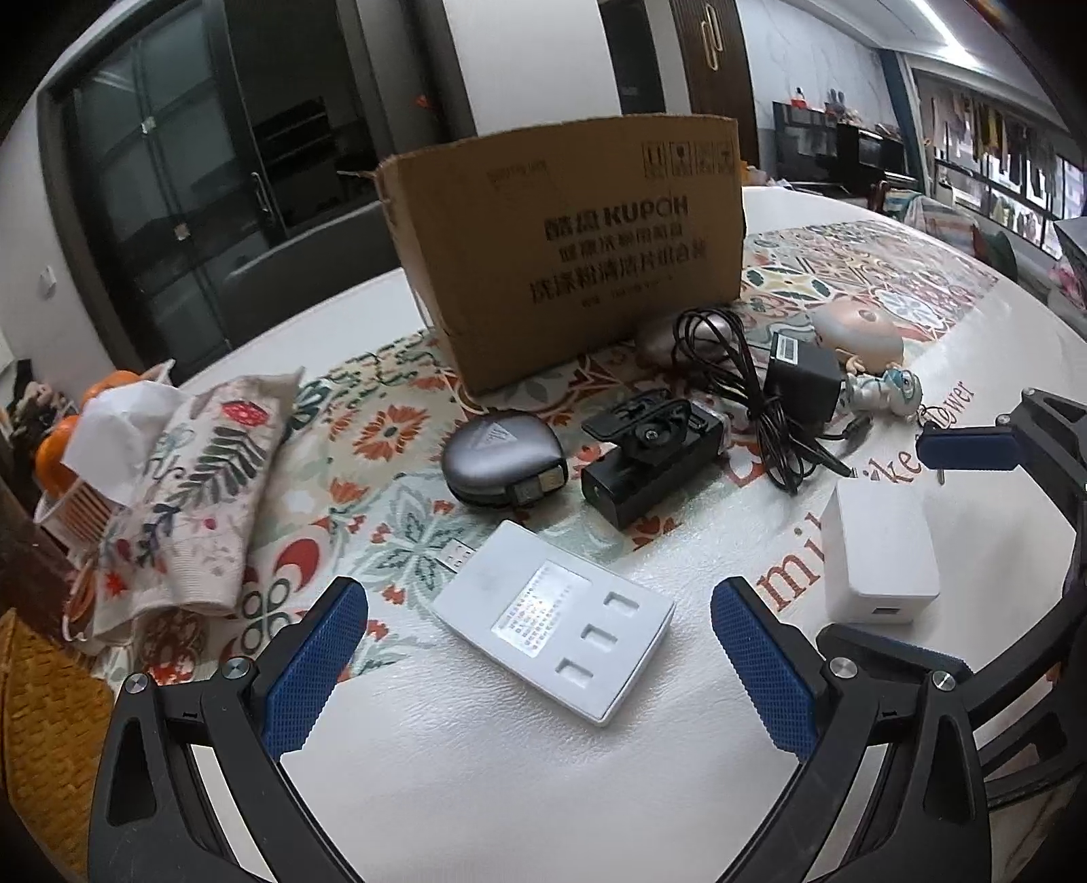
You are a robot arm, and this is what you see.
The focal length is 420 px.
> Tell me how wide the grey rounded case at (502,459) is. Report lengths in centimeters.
5 cm
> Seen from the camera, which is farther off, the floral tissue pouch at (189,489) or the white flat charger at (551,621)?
the floral tissue pouch
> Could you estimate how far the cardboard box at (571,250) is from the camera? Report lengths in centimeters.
21 cm
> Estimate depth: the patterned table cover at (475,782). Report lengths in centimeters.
11 cm
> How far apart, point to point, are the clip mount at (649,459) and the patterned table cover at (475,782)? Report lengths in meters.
0.13 m
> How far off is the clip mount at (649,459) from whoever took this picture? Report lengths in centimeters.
16 cm
